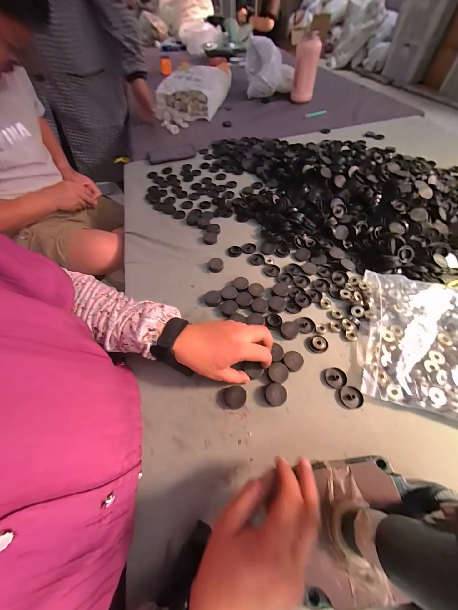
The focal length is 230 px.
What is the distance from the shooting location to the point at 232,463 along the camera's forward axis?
31.0cm

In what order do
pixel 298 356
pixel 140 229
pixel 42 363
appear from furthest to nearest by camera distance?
pixel 140 229
pixel 298 356
pixel 42 363

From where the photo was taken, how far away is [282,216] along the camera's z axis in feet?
1.822

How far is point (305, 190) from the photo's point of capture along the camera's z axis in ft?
1.874

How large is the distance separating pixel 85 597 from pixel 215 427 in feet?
0.621

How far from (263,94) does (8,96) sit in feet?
3.258

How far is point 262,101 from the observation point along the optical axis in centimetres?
107.8

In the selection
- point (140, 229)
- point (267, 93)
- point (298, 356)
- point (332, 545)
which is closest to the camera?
point (332, 545)

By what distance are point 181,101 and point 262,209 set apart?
0.811 m

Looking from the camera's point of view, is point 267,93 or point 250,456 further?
point 267,93

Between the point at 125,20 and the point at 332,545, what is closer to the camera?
the point at 332,545

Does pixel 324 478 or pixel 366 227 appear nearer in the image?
pixel 324 478

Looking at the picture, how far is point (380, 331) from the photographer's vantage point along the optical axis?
40.0cm

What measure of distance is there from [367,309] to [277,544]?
373 millimetres

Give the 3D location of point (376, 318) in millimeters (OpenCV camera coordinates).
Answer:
(266, 25, 409)

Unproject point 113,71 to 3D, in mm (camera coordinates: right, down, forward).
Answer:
(-413, -833, 810)

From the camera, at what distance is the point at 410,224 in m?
0.496

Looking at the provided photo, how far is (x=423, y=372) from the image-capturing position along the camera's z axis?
0.344m

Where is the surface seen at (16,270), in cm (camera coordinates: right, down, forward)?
(-18.4, -3.0, 19.6)

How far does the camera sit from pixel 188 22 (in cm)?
174.8

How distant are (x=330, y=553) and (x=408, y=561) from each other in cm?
12.2

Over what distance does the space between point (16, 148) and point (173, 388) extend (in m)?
0.747

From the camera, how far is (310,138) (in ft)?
2.857
